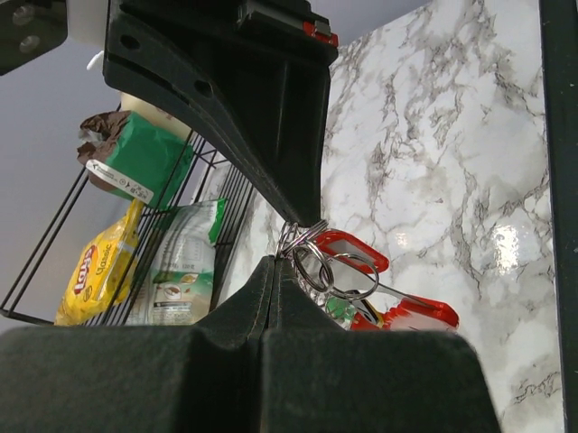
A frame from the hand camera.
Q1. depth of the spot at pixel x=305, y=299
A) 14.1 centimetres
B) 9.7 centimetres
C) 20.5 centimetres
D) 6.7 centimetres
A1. B

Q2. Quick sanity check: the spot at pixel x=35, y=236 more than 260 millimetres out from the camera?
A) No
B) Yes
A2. B

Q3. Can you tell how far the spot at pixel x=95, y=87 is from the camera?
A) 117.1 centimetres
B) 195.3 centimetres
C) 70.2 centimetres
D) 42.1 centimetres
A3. C

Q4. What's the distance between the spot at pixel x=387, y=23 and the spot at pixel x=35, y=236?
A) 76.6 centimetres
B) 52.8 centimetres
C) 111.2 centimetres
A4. A

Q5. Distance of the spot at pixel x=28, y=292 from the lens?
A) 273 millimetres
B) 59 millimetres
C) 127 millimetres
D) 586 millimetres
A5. D

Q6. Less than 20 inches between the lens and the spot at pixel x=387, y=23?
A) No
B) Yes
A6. A

